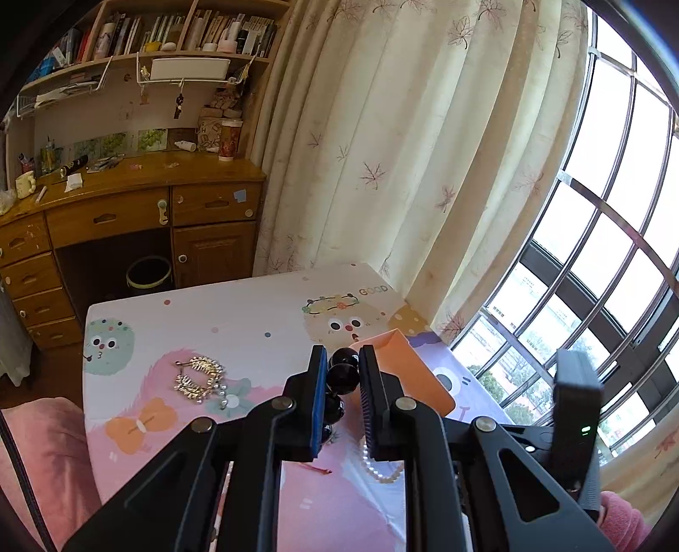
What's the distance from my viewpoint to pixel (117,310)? ~341 mm.
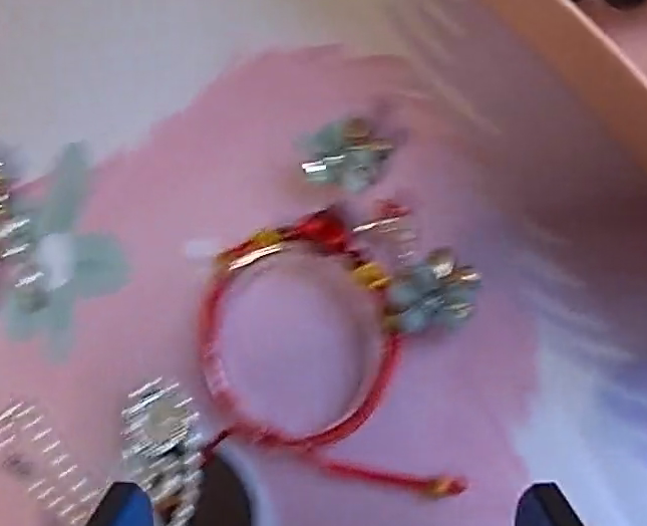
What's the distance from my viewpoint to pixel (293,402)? ~162 mm.
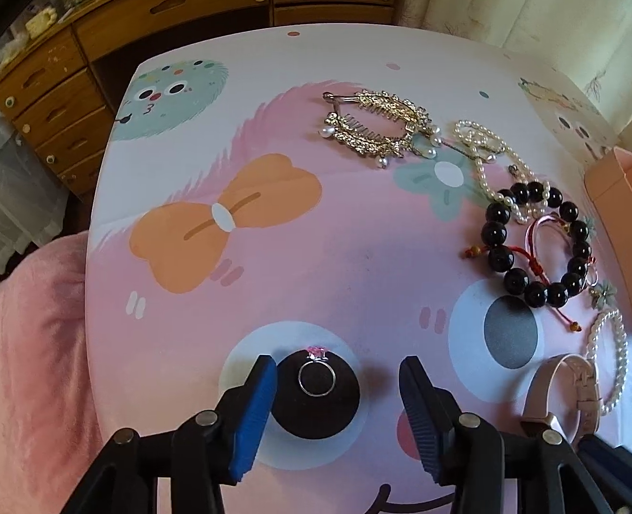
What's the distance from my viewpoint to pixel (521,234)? ~155 mm.
